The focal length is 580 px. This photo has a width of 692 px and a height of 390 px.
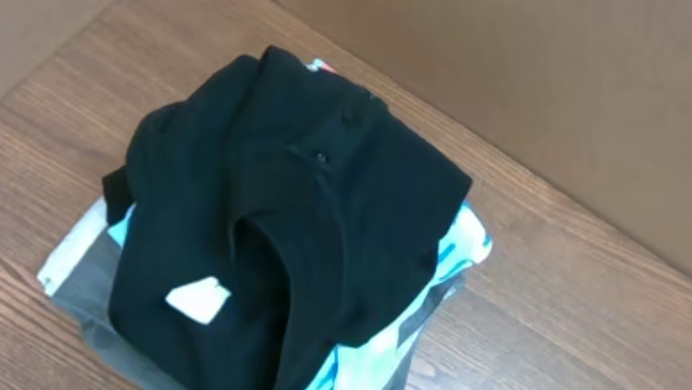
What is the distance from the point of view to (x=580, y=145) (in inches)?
22.77

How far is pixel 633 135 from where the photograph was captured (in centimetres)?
52.9

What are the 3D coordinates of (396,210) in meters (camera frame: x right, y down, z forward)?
(0.034, 0.011, 0.392)

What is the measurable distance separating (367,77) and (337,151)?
0.988ft

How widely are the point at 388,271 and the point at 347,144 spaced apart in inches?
3.52

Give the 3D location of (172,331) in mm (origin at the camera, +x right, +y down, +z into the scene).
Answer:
(-106, 84, 364)

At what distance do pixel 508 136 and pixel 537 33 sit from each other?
145mm

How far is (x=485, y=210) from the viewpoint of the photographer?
0.616 meters

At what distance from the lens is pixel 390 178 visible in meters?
0.391

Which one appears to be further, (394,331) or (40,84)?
(40,84)

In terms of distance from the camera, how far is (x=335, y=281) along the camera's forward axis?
0.363m

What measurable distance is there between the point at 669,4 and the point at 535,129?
19.6 centimetres

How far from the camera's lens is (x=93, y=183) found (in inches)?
21.54

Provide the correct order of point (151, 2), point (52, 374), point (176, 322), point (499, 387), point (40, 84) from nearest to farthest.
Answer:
1. point (176, 322)
2. point (52, 374)
3. point (499, 387)
4. point (40, 84)
5. point (151, 2)

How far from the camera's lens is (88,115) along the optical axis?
22.56 inches

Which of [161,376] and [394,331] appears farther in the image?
[394,331]

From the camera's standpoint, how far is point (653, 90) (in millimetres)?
482

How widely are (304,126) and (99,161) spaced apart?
0.887ft

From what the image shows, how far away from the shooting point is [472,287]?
576 millimetres

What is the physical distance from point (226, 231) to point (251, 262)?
0.081ft

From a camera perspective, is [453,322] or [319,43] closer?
[453,322]

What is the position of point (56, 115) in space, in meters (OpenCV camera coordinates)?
(-0.266, -0.073, 0.567)

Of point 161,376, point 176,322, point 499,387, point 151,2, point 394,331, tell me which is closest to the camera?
point 176,322
